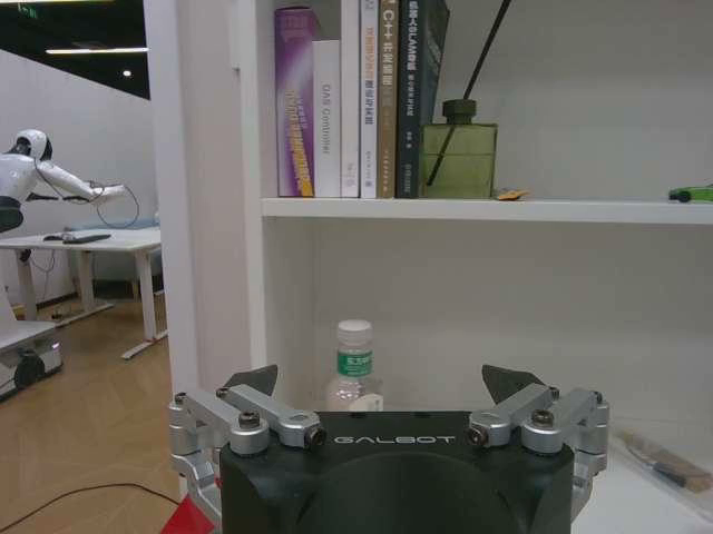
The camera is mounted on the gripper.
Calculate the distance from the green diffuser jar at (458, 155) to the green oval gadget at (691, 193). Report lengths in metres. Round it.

0.25

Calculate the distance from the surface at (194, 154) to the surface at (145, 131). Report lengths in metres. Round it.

4.94

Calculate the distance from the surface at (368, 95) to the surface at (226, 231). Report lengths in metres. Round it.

0.36

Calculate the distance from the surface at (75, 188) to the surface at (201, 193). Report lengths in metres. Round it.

2.28

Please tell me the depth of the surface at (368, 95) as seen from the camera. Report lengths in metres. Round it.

0.47

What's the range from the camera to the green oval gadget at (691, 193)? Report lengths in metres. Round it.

0.47

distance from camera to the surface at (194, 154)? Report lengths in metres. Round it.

0.71

